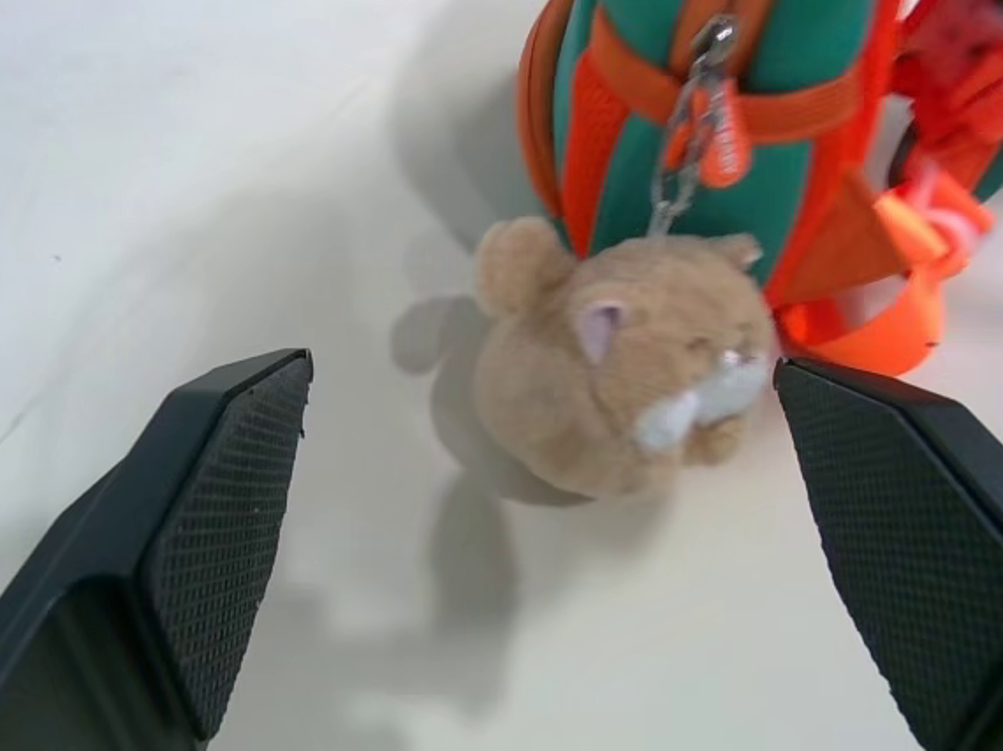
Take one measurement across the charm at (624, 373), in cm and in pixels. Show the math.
Physical size ≈ 5.6 cm
Opposite edges: (621, 494), (628, 239)
Size in pixels = sqrt((628 - 621)^2 + (494 - 239)^2) = 255 px
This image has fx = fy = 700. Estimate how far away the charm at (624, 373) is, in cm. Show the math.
Depth = focal length * physical size / size in pixels = 700 * 5.6 / 255 = 15.4 cm
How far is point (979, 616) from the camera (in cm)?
6.3
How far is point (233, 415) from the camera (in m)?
0.08
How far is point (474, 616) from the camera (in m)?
0.16
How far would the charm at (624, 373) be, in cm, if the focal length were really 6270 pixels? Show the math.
Depth = focal length * physical size / size in pixels = 6270 * 5.6 / 255 = 137.7 cm
